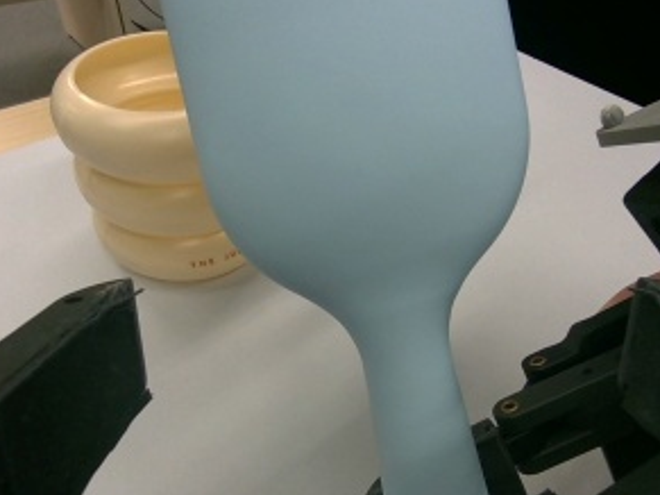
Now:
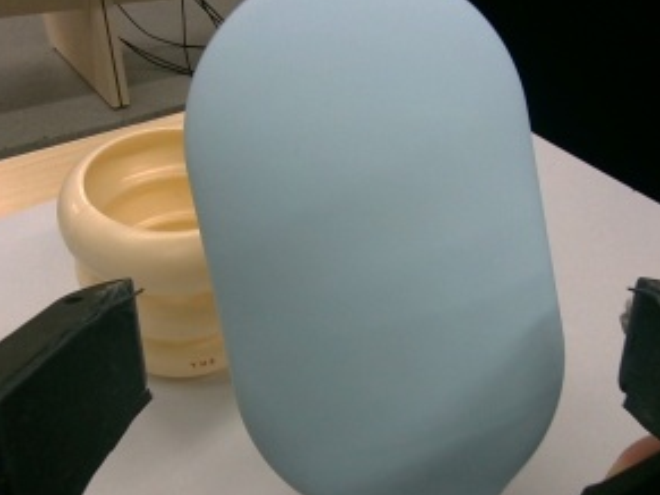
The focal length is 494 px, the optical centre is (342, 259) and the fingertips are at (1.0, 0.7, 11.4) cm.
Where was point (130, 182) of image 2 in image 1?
[129, 90]
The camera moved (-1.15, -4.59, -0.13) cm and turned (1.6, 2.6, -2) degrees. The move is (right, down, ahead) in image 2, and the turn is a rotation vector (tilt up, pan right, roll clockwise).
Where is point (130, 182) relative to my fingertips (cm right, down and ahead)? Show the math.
Same point in image 1: (129, 90)
Lens distortion: small
Corrected for the turn = (129, 90) rotated by (-1.6, -2.6, 2) degrees = (110, 94)
Shift in y = 94 - 182 = -88 px
Pixels from centre = 94 - 259 = -165 px
Depth = (focal length * move down - pixels from centre * move ahead) / shift = (494 * (-4.59) - (-165) * (-0.13)) / (-88) = (-2267.46 - 21.45) / (-88) = -2288.91 / (-88) = 26.0 cm
Right of the camera = (x - centre x) * depth / focal length = (130 - 342) * 26.0 / 494 = -11.2 cm
Down from the camera = (y - centre y) * depth / focal length = (182 - 259) * 26.0 / 494 = -4.1 cm
From the fingertips = (right, down, depth) - fingertips = (-11.2, -4.1, 26.0) - (1.0, 0.7, 11.4) = (-12.2, -4.8, 14.6) cm
Would closing now pinch that exact spot? no
